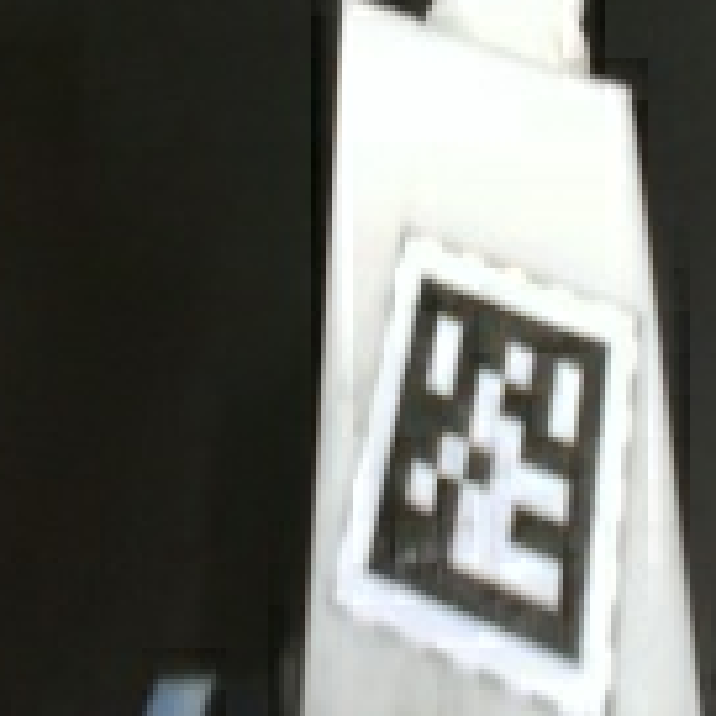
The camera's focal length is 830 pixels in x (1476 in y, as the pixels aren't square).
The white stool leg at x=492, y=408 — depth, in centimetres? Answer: 7.8 centimetres
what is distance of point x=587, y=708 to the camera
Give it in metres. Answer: 0.071 metres
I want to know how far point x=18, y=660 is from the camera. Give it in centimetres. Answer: 12.0 centimetres
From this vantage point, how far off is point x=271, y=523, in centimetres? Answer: 12.2 centimetres
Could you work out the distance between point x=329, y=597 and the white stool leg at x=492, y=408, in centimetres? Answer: 1.8 centimetres
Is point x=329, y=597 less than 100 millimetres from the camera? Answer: yep
